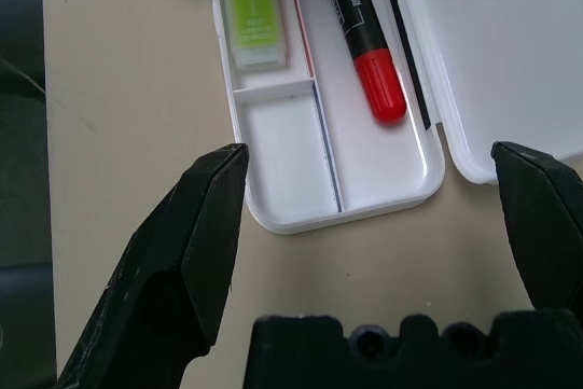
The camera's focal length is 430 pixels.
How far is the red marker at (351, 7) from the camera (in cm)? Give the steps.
Physical span ≈ 1.7 cm
Edge pixels: (336, 13), (371, 1)
Span in the image = √((371 − 336)² + (13 − 1)²) = 37 px
Distance = focal length × physical span ÷ span in the image = 430 × 1.7 ÷ 37 = 19.8 cm
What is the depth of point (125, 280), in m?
0.070
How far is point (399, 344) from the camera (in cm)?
6.0
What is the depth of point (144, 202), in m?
0.177
